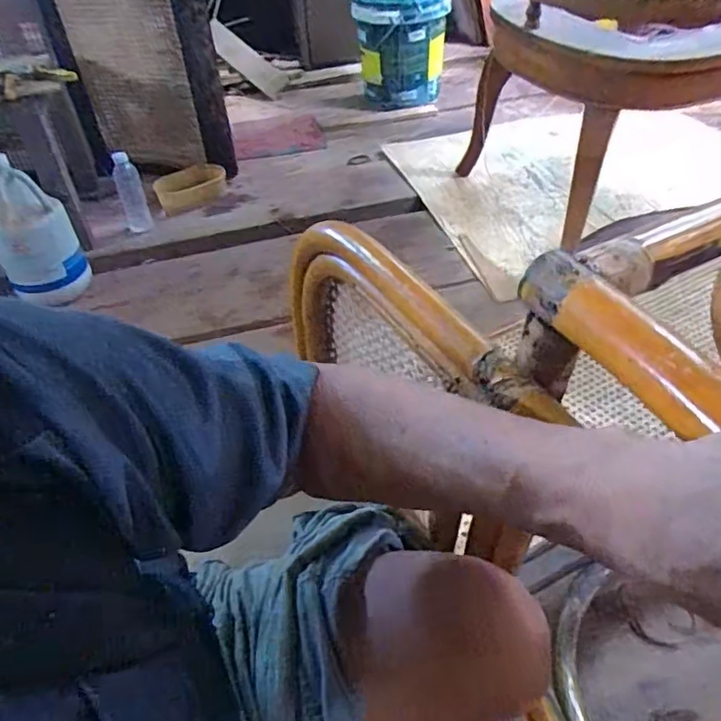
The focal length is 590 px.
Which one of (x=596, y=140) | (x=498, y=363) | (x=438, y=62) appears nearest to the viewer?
(x=498, y=363)

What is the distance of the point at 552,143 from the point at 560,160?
0.726ft

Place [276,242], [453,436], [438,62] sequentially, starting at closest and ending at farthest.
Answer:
[453,436] < [276,242] < [438,62]

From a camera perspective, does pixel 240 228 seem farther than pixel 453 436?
Yes

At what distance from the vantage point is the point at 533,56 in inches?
45.01

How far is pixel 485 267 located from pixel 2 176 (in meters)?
0.985

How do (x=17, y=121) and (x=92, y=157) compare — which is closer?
(x=17, y=121)

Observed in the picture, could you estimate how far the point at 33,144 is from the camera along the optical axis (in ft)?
4.147

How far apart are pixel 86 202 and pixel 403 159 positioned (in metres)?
0.905

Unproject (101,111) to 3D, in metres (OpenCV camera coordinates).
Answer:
(-0.724, -0.694, 1.646)

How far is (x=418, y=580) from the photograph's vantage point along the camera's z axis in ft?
1.277

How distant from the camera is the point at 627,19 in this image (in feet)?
3.263

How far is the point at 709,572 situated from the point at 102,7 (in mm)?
1762

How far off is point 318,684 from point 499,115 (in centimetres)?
200.0

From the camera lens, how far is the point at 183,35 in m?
1.464

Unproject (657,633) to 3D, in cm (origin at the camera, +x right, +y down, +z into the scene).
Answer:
(35.9, 32.9, 71.0)

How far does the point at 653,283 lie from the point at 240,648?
1.165 feet

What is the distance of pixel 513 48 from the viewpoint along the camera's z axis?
1.162 metres

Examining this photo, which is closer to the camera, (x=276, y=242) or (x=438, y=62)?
(x=276, y=242)

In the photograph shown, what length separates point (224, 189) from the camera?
157.7 cm

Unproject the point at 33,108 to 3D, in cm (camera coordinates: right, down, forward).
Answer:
(-67.2, -51.8, 121.3)

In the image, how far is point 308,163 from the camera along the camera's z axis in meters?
1.729

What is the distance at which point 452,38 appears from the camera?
8.542 feet
